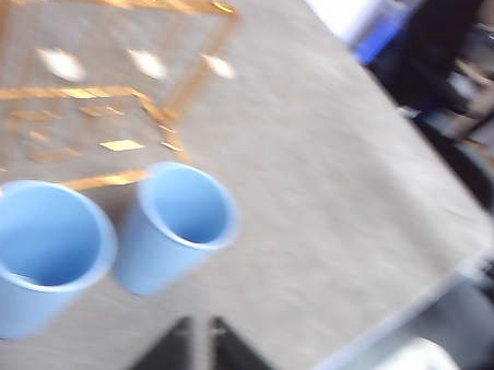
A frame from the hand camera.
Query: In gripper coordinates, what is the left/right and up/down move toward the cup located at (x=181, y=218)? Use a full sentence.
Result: It's 0.7 inches left and 3.0 inches down in the gripper's frame.
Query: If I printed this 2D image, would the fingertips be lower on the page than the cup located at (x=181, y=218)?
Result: Yes.
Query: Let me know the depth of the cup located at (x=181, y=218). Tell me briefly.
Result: Estimated at 17.9 inches.
